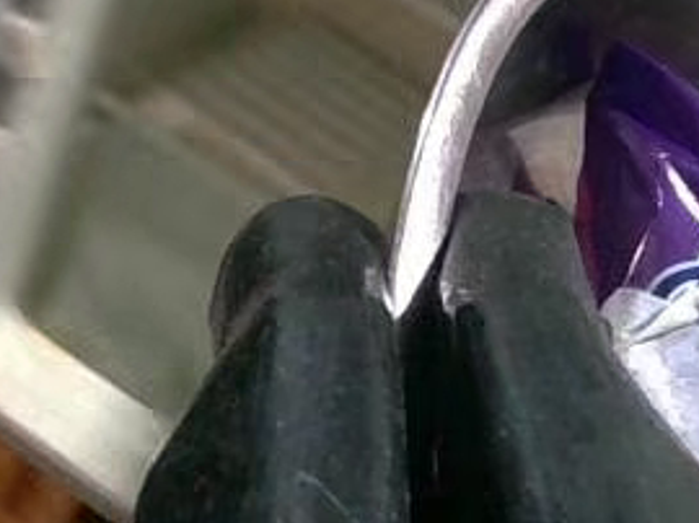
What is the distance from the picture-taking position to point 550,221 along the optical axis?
0.094m

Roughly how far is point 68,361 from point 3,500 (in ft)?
0.396

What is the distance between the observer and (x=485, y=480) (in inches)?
2.53

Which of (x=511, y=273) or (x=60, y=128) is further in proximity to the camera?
(x=60, y=128)

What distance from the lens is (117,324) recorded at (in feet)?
2.583

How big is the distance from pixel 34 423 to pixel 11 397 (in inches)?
1.02

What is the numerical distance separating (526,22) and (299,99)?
0.650m

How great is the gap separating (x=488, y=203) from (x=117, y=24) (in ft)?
1.969

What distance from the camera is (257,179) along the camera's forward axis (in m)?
0.681

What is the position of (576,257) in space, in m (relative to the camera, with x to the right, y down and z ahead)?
(0.019, 0.000, 0.090)

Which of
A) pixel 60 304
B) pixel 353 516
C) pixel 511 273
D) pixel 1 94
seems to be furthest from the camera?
pixel 60 304

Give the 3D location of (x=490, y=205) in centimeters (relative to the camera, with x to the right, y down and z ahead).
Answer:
(1.3, -0.5, 9.6)

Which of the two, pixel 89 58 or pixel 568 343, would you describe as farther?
pixel 89 58

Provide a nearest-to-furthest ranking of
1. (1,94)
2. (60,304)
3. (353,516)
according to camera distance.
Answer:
1. (353,516)
2. (1,94)
3. (60,304)

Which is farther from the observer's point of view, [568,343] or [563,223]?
[563,223]

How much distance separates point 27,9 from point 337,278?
1.846 ft

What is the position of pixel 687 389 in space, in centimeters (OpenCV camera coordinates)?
(3.5, 1.3, 11.0)

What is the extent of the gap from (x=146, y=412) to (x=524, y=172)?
70.3cm

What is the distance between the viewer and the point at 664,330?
0.375 ft

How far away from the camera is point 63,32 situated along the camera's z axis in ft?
1.990

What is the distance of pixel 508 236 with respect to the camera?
89 mm

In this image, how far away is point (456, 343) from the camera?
3.01 inches

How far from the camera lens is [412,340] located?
0.284ft
